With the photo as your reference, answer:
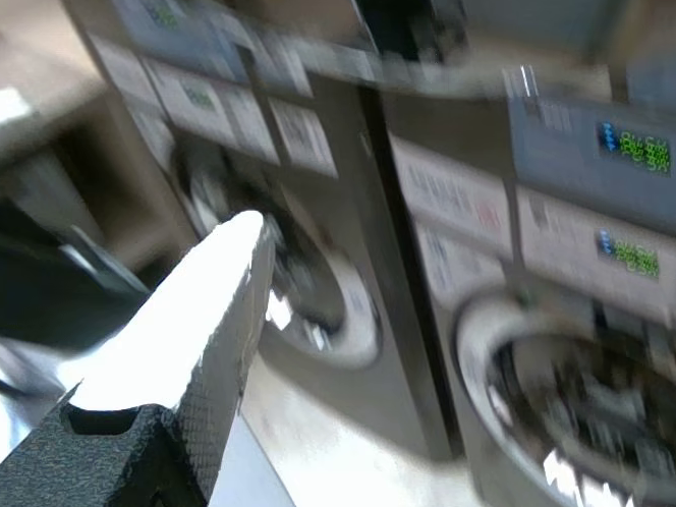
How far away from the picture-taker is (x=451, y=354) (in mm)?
1089

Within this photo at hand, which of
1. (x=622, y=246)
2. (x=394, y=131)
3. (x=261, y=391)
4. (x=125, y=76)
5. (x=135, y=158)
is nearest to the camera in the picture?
(x=622, y=246)

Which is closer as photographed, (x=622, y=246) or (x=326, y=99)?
(x=622, y=246)

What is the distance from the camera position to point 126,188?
1596mm

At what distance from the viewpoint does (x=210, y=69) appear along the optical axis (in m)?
1.03

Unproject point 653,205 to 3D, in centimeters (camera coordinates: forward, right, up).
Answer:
(57.8, 29.1, 4.5)

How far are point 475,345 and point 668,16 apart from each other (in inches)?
24.97

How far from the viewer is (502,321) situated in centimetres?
90.5

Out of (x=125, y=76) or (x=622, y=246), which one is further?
(x=125, y=76)

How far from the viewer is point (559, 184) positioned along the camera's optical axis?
648 mm

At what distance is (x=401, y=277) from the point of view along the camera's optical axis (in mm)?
1107

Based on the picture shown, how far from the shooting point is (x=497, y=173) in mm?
712

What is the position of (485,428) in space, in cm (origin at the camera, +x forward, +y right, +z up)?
(117.9, 26.5, -31.6)

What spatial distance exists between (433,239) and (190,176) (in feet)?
2.06

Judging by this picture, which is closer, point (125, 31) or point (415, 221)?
point (415, 221)

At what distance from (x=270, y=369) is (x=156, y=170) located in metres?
0.70

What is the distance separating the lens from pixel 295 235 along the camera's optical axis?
3.981 ft

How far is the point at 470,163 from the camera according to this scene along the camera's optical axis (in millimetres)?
736

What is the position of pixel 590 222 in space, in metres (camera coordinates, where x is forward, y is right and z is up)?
(0.650, 0.258, 0.032)

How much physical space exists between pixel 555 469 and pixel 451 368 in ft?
0.81

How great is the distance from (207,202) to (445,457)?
755mm

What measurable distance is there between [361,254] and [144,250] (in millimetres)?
759

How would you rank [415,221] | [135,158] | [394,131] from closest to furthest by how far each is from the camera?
[394,131], [415,221], [135,158]
